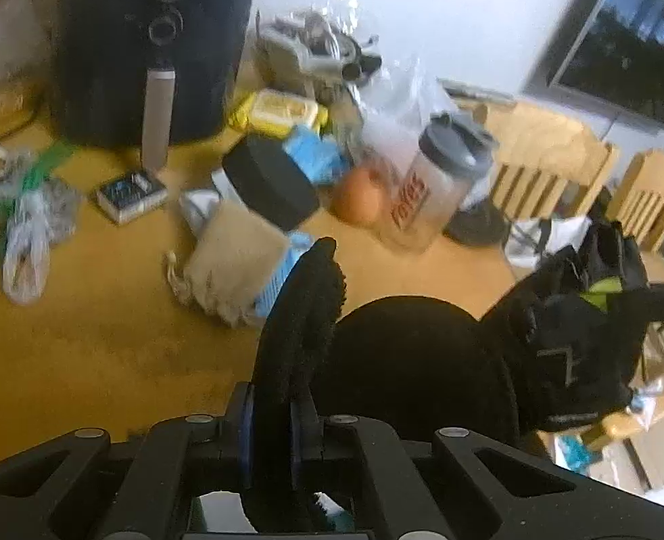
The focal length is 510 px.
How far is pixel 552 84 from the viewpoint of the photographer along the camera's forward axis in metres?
1.206

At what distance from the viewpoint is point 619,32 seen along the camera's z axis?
3.594ft

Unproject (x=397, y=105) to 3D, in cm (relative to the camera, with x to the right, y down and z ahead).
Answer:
(10.0, -24.1, 71.4)

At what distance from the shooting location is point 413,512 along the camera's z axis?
0.066 m

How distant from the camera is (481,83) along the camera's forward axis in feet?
4.044

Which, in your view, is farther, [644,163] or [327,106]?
[644,163]

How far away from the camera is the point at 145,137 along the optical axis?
525mm

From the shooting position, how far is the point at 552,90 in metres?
1.336

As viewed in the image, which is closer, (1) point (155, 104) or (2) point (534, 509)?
(2) point (534, 509)

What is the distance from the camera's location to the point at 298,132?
684mm

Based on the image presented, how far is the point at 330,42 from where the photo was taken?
26.49 inches

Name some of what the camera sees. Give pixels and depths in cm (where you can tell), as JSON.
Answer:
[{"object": "burlap pouch", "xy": [229, 254], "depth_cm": 50.9}, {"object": "black glove", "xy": [301, 317]}, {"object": "tabletop", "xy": [40, 357], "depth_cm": 39.6}, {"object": "orange fruit", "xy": [359, 194], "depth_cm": 62.2}]

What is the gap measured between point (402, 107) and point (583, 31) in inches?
29.73

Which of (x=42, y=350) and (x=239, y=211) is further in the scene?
(x=239, y=211)

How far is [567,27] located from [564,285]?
124.9cm

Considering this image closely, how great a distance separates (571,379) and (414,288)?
1.249ft

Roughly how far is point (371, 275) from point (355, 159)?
20.0cm

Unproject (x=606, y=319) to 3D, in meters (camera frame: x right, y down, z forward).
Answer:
(0.141, 0.024, 0.229)
